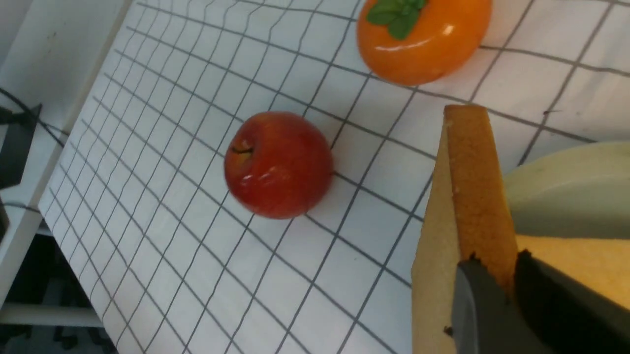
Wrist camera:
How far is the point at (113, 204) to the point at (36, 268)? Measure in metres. About 1.050 m.
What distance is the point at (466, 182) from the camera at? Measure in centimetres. Roughly 14.1 cm from the viewpoint.
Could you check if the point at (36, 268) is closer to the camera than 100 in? Yes.
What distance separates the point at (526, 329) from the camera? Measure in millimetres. 83 mm.
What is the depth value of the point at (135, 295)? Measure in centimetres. Close to 48.8 cm.
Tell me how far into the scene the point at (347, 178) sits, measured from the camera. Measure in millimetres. It's about 345 mm away.
